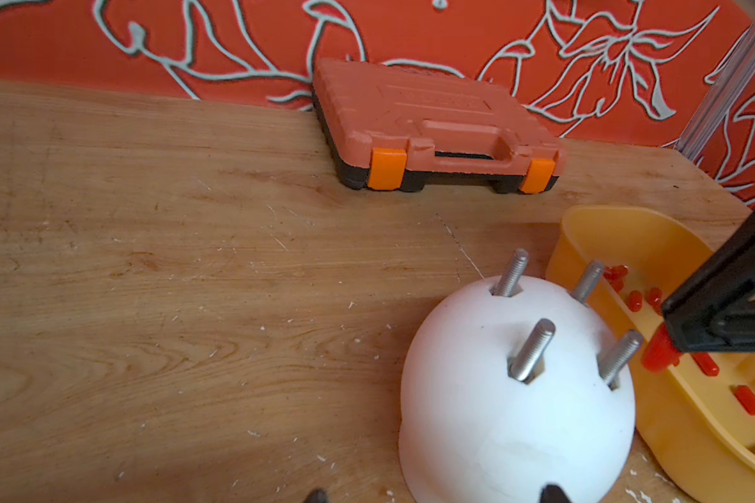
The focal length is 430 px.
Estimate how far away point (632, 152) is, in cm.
73.2
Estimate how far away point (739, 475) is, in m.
0.247
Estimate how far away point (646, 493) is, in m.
0.276
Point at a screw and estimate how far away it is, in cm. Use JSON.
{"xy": [527, 358], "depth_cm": 16.7}
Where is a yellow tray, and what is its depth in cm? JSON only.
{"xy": [736, 459], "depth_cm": 24.1}
